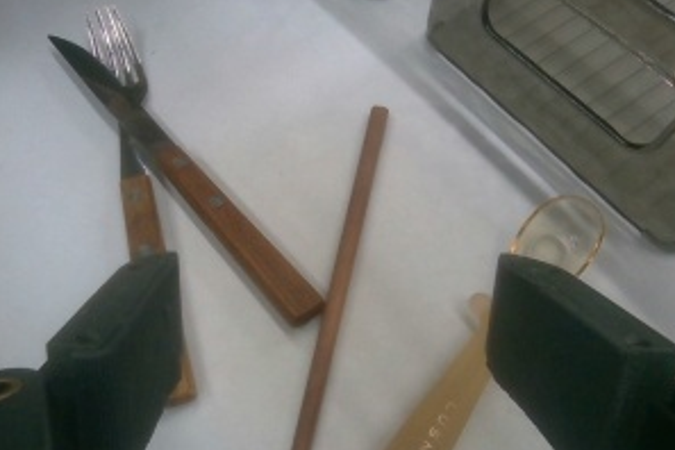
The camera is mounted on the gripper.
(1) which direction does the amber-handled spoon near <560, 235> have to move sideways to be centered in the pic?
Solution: left
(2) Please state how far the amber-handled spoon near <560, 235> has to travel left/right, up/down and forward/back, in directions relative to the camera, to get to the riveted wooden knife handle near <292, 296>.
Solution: left by 108 mm, down by 23 mm, back by 11 mm
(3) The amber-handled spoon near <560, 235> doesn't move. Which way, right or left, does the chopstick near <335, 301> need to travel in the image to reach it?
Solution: right
